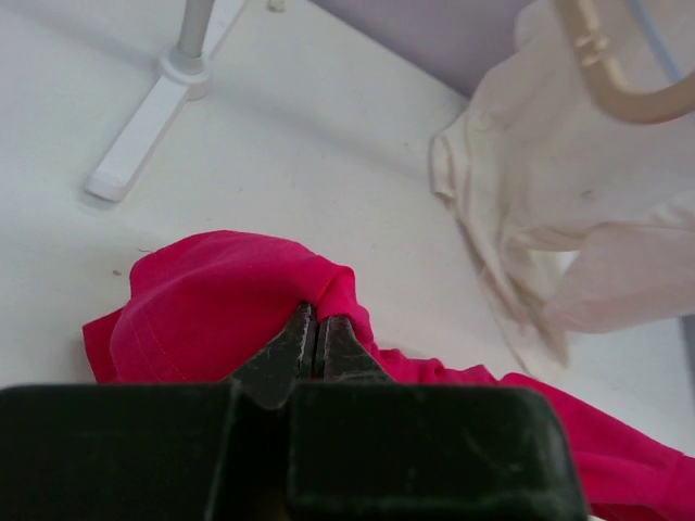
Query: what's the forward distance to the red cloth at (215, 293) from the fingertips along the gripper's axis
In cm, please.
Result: 1.2 centimeters
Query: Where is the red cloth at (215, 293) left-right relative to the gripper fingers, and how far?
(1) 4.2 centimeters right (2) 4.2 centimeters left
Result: (2) 4.2 centimeters left
